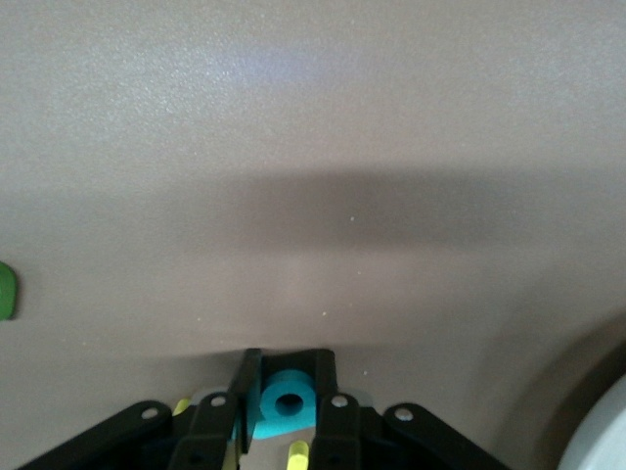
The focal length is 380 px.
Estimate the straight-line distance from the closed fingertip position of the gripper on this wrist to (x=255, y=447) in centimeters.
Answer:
3.8

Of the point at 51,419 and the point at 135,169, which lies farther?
the point at 51,419

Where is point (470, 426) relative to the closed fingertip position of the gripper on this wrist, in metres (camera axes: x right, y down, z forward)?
(0.080, 0.024, 0.003)

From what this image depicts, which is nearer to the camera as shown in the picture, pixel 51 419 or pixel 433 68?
pixel 433 68

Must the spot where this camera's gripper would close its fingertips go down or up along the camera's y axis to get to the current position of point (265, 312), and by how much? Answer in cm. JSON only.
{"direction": "up", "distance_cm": 2.9}

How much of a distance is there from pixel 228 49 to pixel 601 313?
18.0 cm

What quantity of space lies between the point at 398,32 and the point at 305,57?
1.32 inches

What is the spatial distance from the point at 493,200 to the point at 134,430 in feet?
0.466

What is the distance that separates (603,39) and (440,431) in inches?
5.65

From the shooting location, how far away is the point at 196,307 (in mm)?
153

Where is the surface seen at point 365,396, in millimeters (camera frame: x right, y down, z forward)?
(22, 69, 163)

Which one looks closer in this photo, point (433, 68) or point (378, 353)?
point (433, 68)

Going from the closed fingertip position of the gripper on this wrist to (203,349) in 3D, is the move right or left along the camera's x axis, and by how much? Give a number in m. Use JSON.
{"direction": "left", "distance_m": 0.036}

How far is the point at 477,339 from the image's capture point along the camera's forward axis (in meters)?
0.157

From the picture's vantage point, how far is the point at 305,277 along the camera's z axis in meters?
0.151

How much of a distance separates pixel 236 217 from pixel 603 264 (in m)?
0.148

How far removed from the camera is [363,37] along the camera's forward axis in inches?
5.19

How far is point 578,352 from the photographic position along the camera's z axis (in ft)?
0.522

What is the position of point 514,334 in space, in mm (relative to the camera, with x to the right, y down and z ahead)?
(83, 41, 157)

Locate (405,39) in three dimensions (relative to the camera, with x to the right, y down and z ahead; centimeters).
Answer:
(3.2, -6.9, 13.2)

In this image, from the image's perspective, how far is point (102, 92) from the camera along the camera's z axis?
134 mm

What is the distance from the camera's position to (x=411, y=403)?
0.113 m

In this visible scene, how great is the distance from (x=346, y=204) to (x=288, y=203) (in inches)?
0.88

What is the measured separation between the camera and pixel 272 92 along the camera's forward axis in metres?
0.135

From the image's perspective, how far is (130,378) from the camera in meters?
0.159
